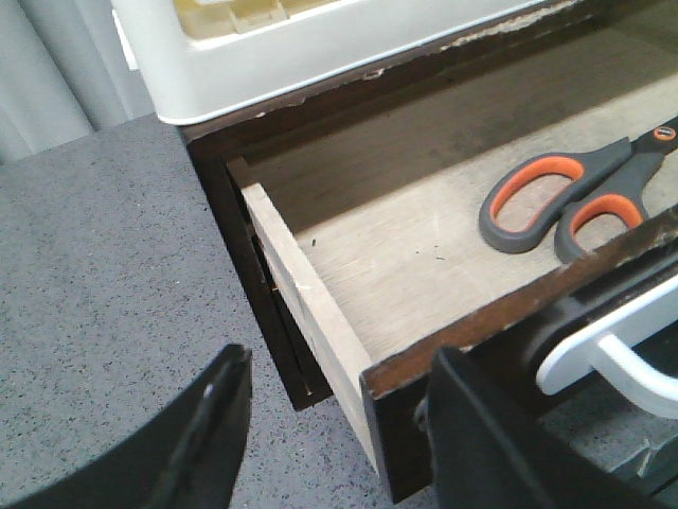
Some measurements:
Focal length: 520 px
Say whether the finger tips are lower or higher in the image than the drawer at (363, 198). lower
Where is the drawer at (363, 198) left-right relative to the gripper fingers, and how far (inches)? 0.6 inches to the right
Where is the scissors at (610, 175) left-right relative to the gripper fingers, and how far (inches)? 5.8 inches to the right
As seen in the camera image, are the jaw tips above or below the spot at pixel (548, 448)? above
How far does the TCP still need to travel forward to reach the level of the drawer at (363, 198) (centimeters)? about 18.3 centimeters
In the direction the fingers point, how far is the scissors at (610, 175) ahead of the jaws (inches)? about 6.8 inches
